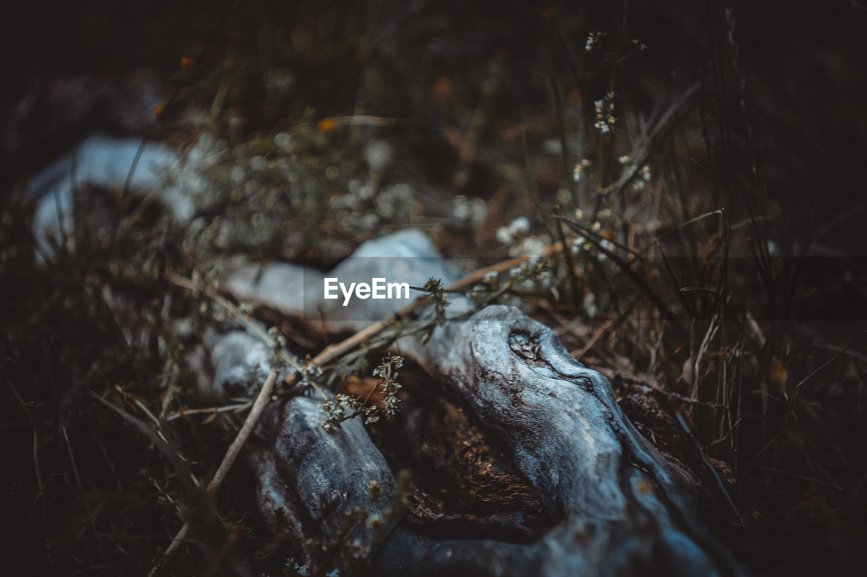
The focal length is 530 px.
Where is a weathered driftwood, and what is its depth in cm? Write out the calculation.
Position in the image: (494, 385)
Edge pixels: (36, 218), (733, 571)
Apparent size = sqrt((733 - 36)**2 + (571 - 218)**2) = 781 px
Real size ~ 55.0 cm
Distance from the camera = focal length * real size / apparent size = 530 * 55.0 / 781 = 37.3 cm
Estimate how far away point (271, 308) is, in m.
0.54
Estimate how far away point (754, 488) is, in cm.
37.2
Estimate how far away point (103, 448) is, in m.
0.44
